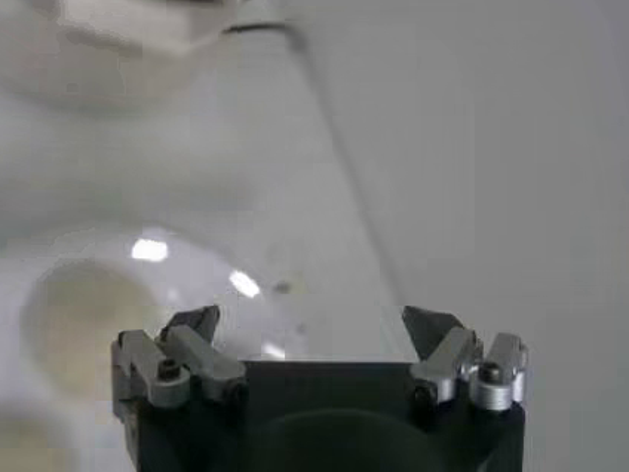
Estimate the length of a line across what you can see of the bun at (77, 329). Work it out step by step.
Physical size ≈ 7.8 cm
Edges: (46, 376), (120, 269)
Size in the image = sqrt((120 - 46)^2 + (376 - 269)^2) = 130 px
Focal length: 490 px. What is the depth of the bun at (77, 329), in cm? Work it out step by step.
Distance from the camera = focal length * physical size / size in the image = 490 * 7.8 / 130 = 29.4 cm
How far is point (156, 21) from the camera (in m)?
0.28
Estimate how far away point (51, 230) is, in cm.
31.0
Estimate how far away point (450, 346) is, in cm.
16.9
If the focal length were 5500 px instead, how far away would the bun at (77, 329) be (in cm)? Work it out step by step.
Distance from the camera = focal length * physical size / size in the image = 5500 * 7.8 / 130 = 330.0 cm
